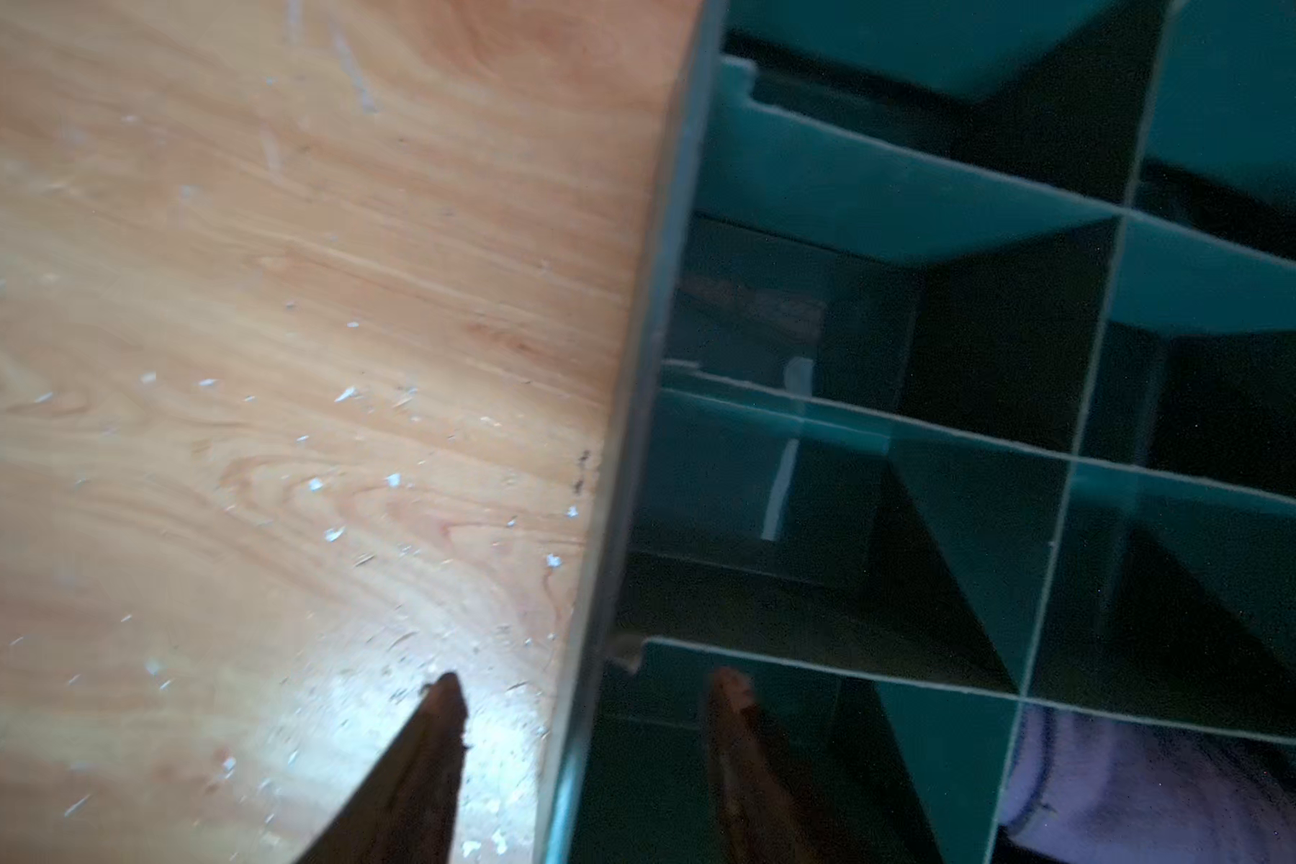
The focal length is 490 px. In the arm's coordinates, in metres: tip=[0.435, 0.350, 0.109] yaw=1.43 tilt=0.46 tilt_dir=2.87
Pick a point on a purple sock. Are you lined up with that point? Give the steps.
Purple sock: at (1147, 778)
Spot straight below the gripper: (570, 558)
Gap right in the image ≈ 0.163 m
Gap up in the image ≈ -0.048 m
Image right, in the arm's axes = (cos(yaw), sin(yaw)) = (cos(1.43), sin(1.43)) = (0.140, 0.990)
Image up, in the arm's axes = (-sin(yaw), cos(yaw)) = (-0.990, 0.140)
Move = gap right · image right + gap up · image up = 0.163 · (0.140, 0.990) + (-0.048) · (-0.990, 0.140) = (0.070, 0.155) m
Target = tip + move = (0.435, 0.350) + (0.070, 0.155) = (0.505, 0.505) m
Length of the move = √(0.070² + 0.155²) = 0.170 m
Lined up (within 0.02 m)? 0.170 ≥ 0.02, so no
